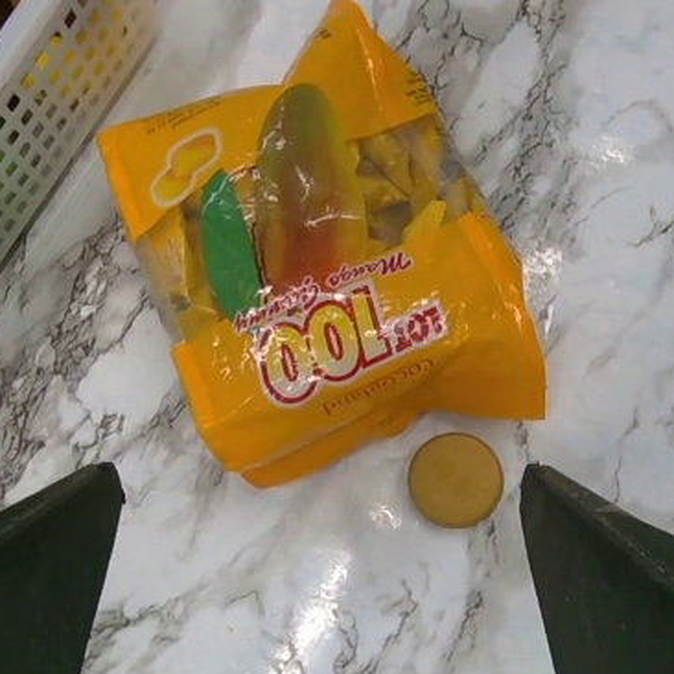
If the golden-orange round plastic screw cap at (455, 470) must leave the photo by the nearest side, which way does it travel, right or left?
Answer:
Right.
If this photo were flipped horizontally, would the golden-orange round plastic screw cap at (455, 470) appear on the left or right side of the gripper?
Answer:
Left.
